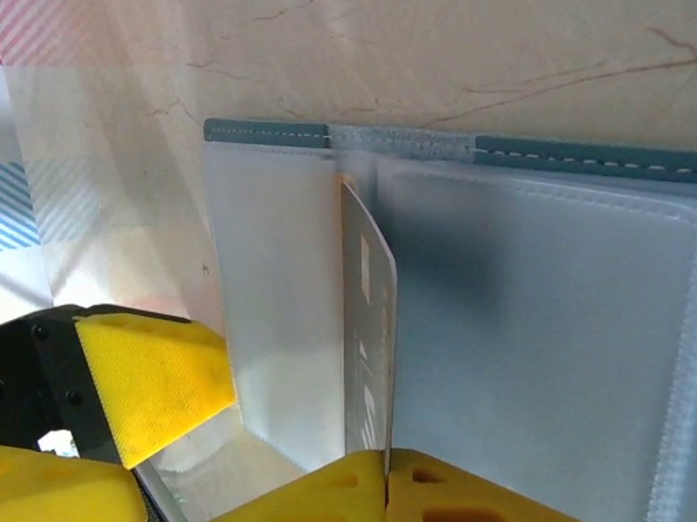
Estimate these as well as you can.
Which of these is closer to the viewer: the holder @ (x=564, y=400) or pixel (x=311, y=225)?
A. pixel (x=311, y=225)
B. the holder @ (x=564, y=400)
B

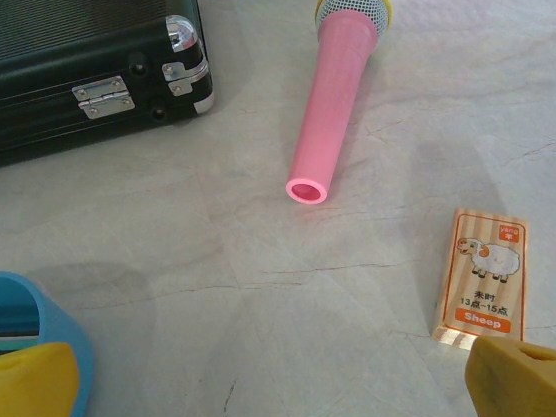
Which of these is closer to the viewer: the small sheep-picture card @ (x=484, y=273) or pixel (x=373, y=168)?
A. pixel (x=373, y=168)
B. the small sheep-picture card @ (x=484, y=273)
B

